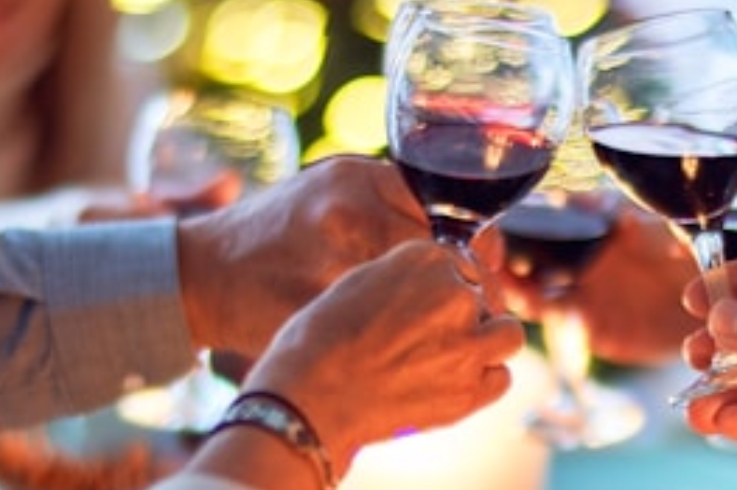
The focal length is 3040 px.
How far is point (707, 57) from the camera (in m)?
1.668
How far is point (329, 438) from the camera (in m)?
1.549
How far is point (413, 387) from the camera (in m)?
1.603
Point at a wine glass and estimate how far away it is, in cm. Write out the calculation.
Location: (676, 124)
Edges: (659, 15), (718, 387)
Size in pixels = sqrt((718 - 659)^2 + (387 - 15)^2) = 377 px
Actual size: about 20.8 cm
Distance = focal length * actual size / size in pixels = 3040 * 20.8 / 377 = 167.7 cm
